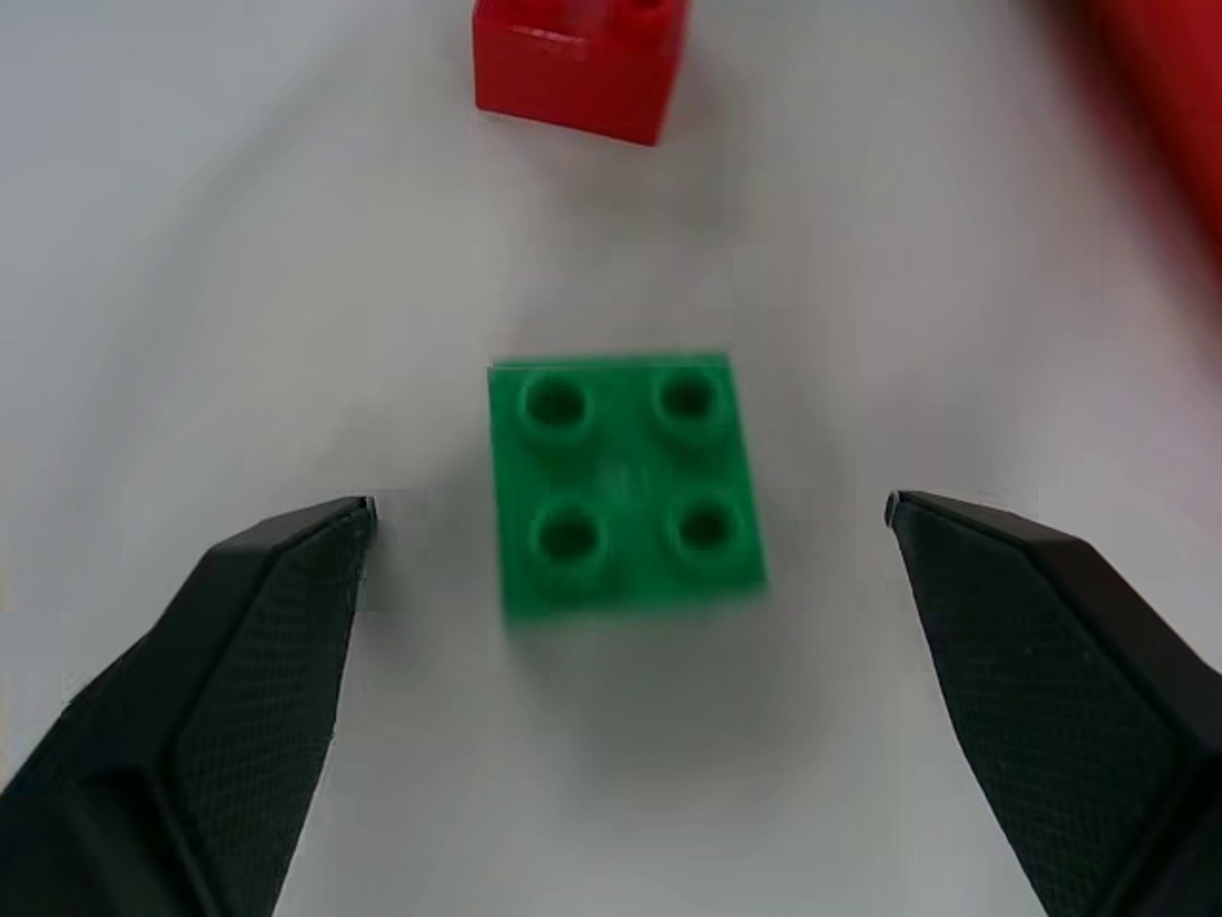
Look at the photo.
Report the depth value at the red block located at (587, 65). Answer in centimeters.

approximately 11.4 cm

Can you estimate how wide the small square green block located at (625, 507) actually is in centimeters?

approximately 3.1 cm

